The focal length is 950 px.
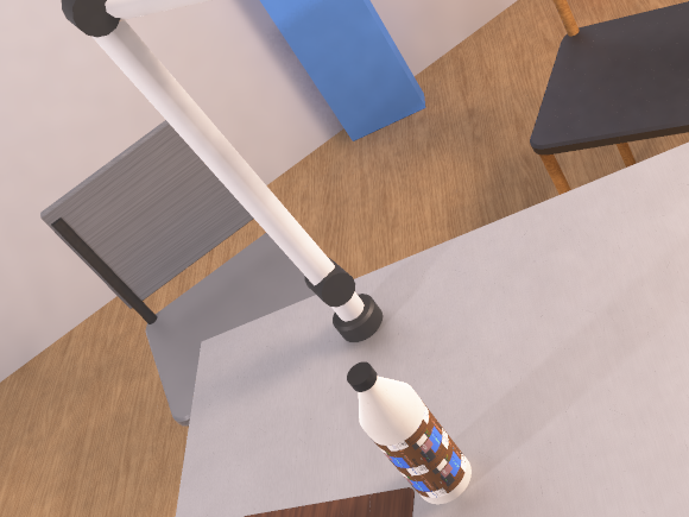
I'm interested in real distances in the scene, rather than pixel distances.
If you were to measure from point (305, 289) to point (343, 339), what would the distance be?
2.375 ft

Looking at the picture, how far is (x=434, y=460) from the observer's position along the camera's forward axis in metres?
1.05

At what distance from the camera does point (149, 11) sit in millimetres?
1020

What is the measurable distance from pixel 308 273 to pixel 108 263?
1.05m

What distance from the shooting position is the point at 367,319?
1335 mm

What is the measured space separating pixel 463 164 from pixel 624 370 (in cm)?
186.6

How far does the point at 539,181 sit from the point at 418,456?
1762 millimetres

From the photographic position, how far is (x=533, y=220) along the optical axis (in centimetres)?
134.8

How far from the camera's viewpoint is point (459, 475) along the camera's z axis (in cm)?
108.3

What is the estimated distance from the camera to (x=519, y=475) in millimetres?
1070

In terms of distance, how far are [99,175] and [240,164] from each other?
1022 millimetres

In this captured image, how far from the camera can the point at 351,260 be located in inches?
113.04

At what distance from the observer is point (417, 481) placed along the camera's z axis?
107.1 centimetres

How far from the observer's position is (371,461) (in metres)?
1.20

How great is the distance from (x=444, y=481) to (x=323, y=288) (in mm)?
333

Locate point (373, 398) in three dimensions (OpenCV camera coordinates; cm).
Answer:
(3.1, 14.8, 100.2)

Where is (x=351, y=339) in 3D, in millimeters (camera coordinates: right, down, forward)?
(9, 116, 1354)

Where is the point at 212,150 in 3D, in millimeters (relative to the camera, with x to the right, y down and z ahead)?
(-160, -130, 1143)
